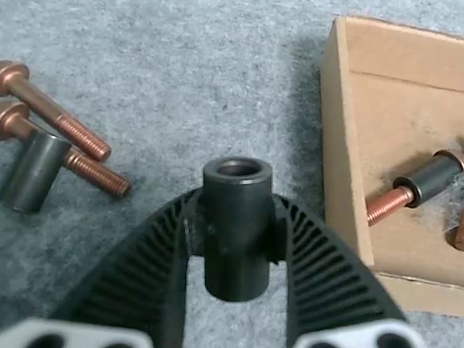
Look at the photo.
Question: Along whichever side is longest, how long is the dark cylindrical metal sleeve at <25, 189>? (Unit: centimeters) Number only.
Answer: 3.3

